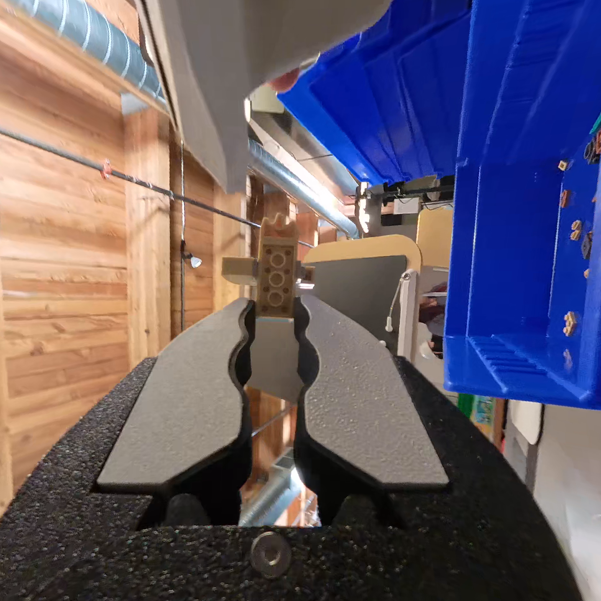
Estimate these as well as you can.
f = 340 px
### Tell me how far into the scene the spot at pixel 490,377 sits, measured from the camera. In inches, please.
7.5

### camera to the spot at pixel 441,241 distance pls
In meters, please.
1.770

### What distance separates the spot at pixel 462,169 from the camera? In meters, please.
0.428

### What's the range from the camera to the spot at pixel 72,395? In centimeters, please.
241.5

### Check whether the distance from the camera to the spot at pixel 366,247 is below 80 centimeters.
yes

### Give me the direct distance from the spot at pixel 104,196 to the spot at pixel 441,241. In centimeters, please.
254.2

